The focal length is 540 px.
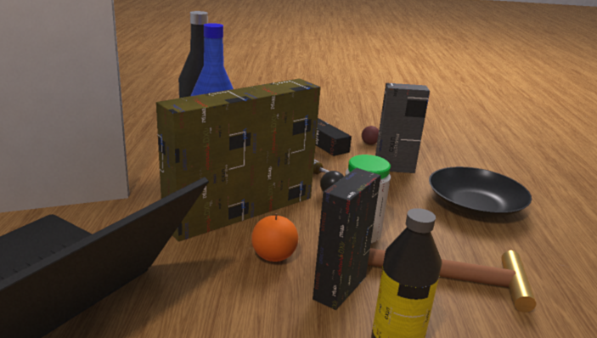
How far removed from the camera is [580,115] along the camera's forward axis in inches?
60.03

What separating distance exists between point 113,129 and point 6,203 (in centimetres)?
21.0

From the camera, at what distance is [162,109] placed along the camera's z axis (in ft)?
2.479

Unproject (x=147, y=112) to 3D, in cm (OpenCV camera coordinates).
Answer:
(-37.4, -14.0, 132.3)

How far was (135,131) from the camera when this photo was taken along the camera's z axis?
3.968ft

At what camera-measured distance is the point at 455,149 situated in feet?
4.045

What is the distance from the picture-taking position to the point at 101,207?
2.940 feet

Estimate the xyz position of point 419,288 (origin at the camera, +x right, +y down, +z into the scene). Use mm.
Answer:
(131, 129, 585)

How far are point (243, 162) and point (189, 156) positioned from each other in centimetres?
9.9

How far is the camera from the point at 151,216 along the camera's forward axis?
56.9 cm

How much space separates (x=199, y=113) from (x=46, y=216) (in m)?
0.311

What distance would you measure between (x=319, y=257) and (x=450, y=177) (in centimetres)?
46.2

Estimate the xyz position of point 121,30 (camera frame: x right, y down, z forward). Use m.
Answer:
(-0.711, -0.553, 2.145)

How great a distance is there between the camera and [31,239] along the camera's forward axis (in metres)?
0.776

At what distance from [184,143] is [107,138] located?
190 mm

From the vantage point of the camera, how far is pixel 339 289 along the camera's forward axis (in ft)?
2.257

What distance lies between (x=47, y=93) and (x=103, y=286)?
0.339 m

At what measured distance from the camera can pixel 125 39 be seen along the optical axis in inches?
79.39
